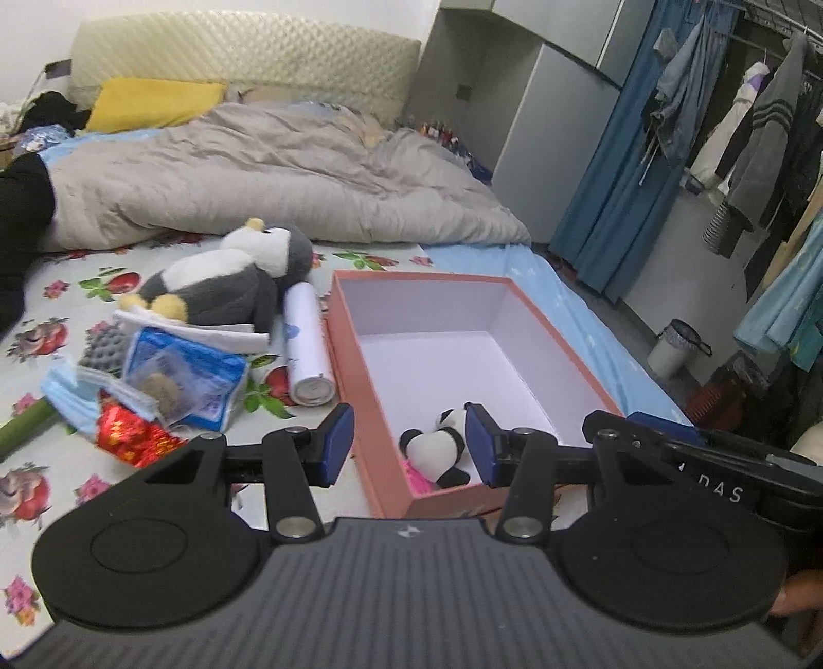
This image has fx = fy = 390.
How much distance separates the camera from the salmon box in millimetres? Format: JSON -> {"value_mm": 583}
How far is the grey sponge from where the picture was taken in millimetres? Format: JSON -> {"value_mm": 381}
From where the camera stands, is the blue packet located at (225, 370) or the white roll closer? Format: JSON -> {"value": "blue packet"}
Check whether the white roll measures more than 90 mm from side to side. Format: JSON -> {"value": false}
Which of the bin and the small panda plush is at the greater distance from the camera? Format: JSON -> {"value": "bin"}
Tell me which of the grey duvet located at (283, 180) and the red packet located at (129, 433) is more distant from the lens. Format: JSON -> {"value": "grey duvet"}
